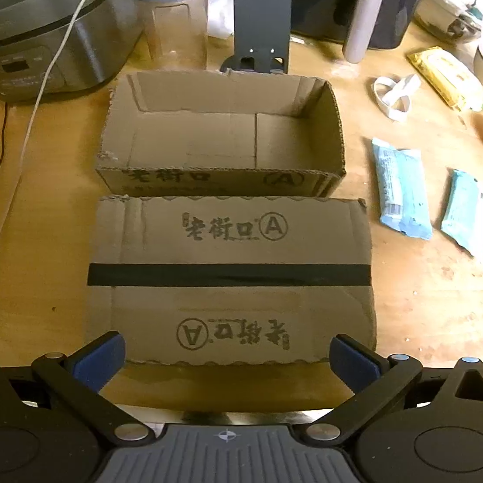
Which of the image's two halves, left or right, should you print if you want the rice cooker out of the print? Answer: right
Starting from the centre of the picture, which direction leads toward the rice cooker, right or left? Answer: left
